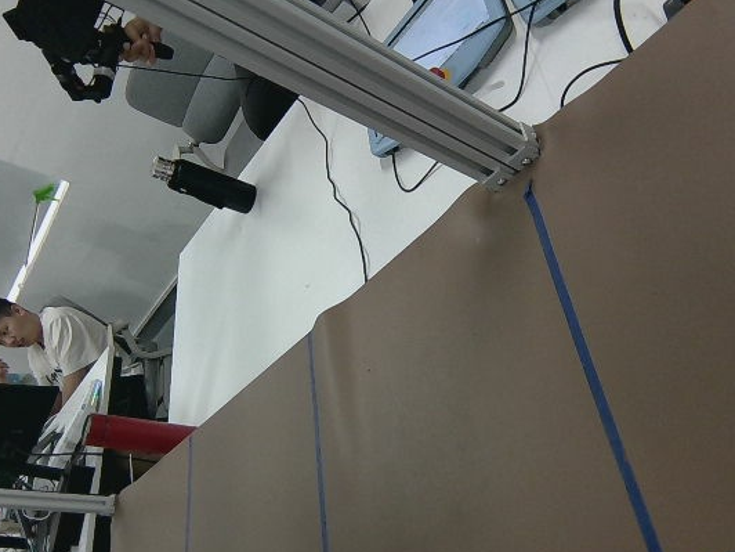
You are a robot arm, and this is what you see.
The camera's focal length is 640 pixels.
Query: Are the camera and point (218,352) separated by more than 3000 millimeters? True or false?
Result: False.
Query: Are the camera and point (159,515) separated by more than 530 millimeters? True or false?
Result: True.
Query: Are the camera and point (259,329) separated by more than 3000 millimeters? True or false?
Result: False.
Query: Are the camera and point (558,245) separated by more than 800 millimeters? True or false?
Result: False.
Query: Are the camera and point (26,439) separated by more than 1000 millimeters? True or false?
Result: True.
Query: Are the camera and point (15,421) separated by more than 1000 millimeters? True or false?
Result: True.
